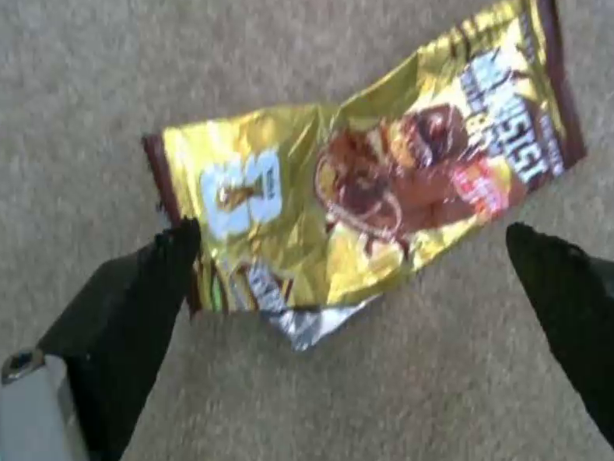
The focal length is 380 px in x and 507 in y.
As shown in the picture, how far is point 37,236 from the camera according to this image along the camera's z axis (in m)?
0.159

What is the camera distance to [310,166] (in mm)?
155

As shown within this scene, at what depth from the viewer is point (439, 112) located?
17.3 cm

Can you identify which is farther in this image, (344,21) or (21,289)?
(344,21)

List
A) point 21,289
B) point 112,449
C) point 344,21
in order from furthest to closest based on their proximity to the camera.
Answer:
point 344,21 → point 21,289 → point 112,449

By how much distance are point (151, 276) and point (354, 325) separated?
0.096 metres

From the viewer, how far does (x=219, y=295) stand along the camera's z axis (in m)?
0.147

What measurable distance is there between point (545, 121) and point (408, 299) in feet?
0.317

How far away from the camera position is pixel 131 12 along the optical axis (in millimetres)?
182

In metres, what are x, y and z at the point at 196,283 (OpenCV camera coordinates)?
(-0.041, 0.015, 0.145)

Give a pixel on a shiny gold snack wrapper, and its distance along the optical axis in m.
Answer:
(370, 170), 0.167 m

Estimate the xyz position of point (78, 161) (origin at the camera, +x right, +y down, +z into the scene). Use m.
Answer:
(-0.097, -0.022, 0.167)

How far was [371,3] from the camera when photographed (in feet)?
0.654

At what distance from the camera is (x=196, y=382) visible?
0.510ft

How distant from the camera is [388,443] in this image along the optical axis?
160 mm

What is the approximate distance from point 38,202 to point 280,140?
103 mm

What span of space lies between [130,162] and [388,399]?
0.137m

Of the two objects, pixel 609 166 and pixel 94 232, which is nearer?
pixel 94 232
